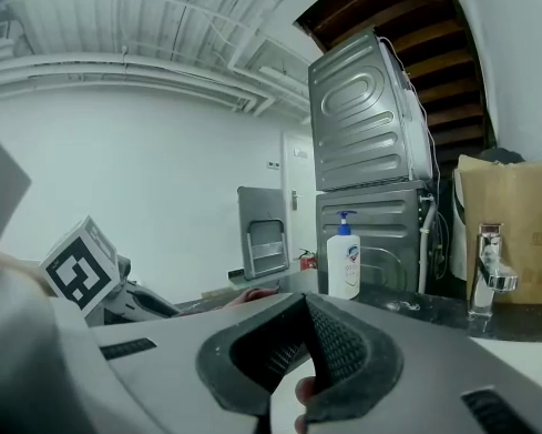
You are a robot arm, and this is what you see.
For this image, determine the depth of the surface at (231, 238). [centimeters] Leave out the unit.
211.2
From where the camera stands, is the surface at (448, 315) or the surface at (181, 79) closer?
surface at (448, 315)
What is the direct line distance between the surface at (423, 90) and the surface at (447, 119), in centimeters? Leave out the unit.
37.7
